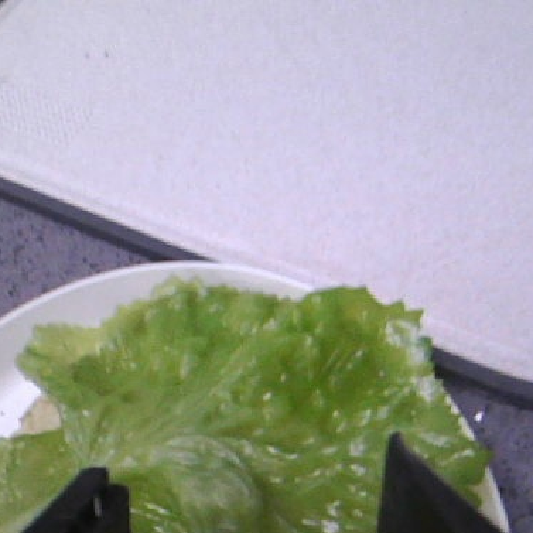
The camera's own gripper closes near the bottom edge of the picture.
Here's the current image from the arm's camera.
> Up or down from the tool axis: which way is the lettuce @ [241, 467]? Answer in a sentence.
Move the gripper down.
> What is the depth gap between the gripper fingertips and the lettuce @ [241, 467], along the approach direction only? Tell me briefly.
About 48 mm, forward only.
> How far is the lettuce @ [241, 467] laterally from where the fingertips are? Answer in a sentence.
That's 2 mm to the left.
